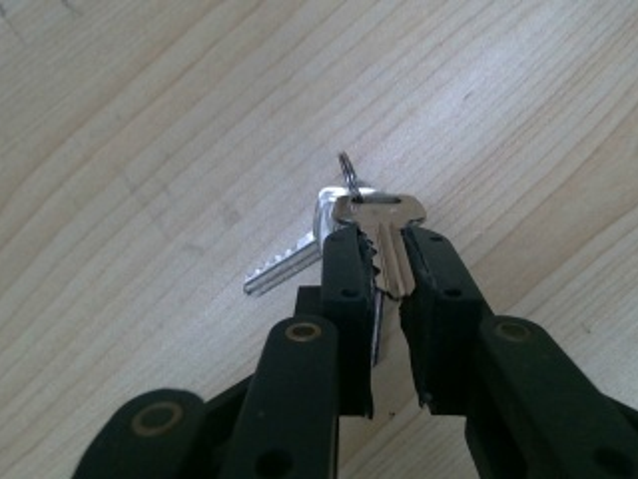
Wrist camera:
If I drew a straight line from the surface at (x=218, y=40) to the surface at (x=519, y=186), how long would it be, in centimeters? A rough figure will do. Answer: 11cm
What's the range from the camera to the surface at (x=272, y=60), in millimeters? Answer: 146mm
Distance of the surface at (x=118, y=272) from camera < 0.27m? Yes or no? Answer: yes
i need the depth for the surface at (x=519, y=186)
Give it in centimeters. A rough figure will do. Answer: 13cm
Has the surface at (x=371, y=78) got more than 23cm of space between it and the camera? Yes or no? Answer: no
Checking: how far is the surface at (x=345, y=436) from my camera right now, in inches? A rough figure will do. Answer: 5in
